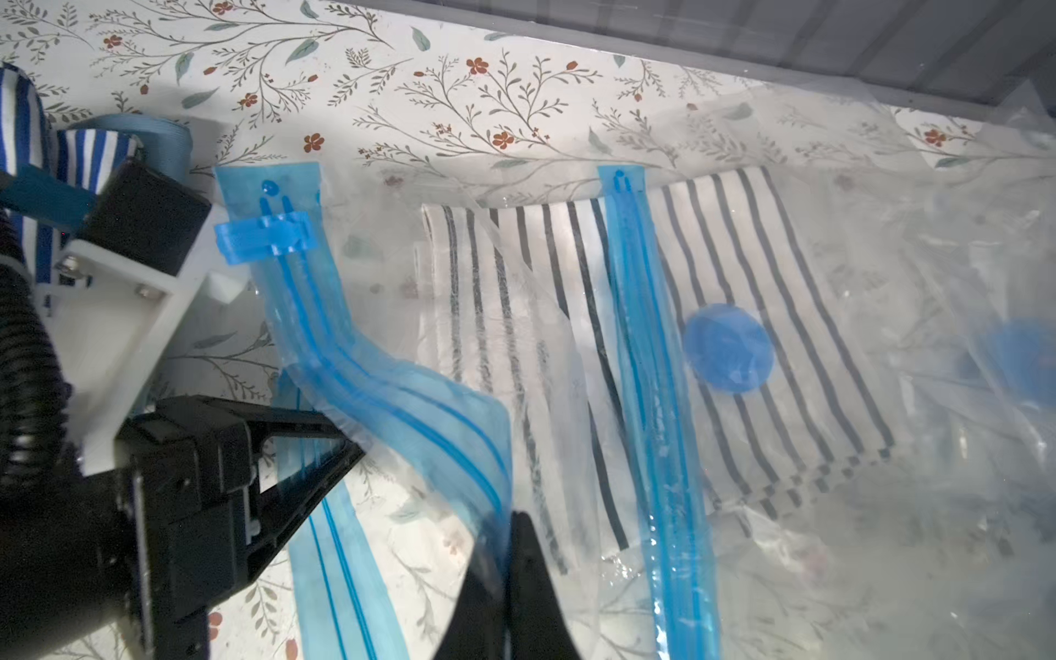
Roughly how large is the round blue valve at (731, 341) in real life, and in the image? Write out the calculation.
True span ≈ 5.7 cm
Edges: (710, 385), (746, 312)
Span in pixels = √((746 - 710)² + (385 - 312)²) = 81 px
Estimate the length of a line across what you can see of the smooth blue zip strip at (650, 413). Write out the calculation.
True span ≈ 4.1 cm
Edges: (625, 417), (690, 409)
Span in pixels = √((690 - 625)² + (417 - 409)²) = 65 px
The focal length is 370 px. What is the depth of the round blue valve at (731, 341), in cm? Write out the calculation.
Depth = focal length × true span / span in pixels = 370 × 5.7 / 81 = 26.0 cm
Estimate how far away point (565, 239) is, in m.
0.27
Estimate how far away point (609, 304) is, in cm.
25.3
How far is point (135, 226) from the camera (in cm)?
14.3
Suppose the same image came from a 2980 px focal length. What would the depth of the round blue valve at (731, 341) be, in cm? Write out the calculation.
Depth = focal length × true span / span in pixels = 2980 × 5.7 / 81 = 209.7 cm
